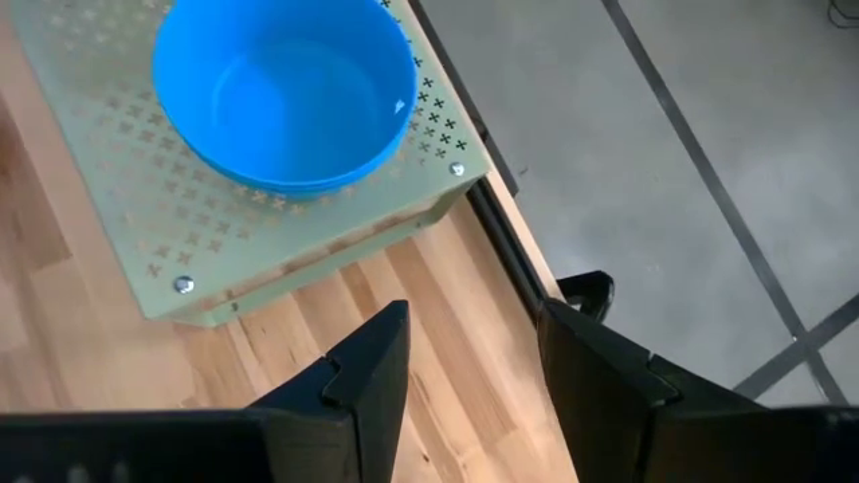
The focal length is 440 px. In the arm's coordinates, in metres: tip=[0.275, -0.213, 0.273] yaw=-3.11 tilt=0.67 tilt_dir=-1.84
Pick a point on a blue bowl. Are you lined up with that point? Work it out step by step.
Blue bowl: pixel (285, 74)
Spot straight below the gripper: (374, 350)
Gap right in the picture ≈ -0.072 m
Gap up in the picture ≈ 0.147 m
Picture right, in the arm's axes = (cos(yaw), sin(yaw)) = (cos(-3.11), sin(-3.11)) = (-1.000, -0.032)
Picture up, in the arm's axes = (-sin(yaw), cos(yaw)) = (0.032, -1.000)
Move = gap right × picture right + gap up × picture up = -0.072 × (-1.000, -0.032) + 0.147 × (0.032, -1.000) = (0.077, -0.145) m
Goal = tip + move = (0.275, -0.213) + (0.077, -0.145) = (0.352, -0.358) m
Distance to move = √(0.077² + (-0.145)²) = 0.164 m
Lined up (within 0.02 m)? 0.164 ≥ 0.02, so no
